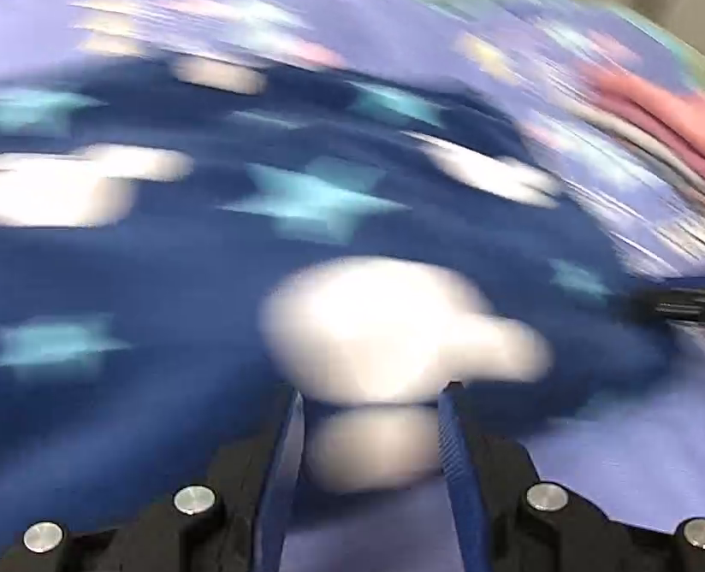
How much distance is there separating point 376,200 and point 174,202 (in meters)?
0.092

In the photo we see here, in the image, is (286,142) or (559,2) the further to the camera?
(559,2)

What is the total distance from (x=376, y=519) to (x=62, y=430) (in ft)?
0.386

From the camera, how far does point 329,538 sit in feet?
0.585

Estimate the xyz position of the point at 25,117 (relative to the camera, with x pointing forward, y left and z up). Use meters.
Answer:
(0.241, 0.183, 0.091)

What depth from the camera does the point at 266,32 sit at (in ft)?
2.055

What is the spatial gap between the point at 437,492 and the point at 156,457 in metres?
0.113

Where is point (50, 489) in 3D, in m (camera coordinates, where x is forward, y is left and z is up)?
(0.133, 0.092, -0.062)

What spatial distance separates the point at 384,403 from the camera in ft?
0.568

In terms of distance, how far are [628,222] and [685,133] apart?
136 mm

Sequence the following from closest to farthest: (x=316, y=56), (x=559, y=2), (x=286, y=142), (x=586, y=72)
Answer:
(x=286, y=142)
(x=316, y=56)
(x=586, y=72)
(x=559, y=2)

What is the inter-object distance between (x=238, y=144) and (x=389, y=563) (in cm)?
20.6

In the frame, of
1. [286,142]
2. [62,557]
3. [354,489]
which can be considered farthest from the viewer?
[286,142]

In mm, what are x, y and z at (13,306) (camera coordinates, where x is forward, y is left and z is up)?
(158, 120, -8)

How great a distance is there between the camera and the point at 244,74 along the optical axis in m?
0.324

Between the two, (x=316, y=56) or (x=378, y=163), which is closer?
(x=378, y=163)

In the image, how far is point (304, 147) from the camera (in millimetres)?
266

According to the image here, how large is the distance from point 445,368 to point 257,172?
0.420 feet

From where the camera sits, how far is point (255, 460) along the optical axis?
8.9 cm

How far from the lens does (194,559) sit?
0.067m

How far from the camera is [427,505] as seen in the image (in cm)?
19.6

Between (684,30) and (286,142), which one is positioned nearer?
(286,142)

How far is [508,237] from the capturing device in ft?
0.835
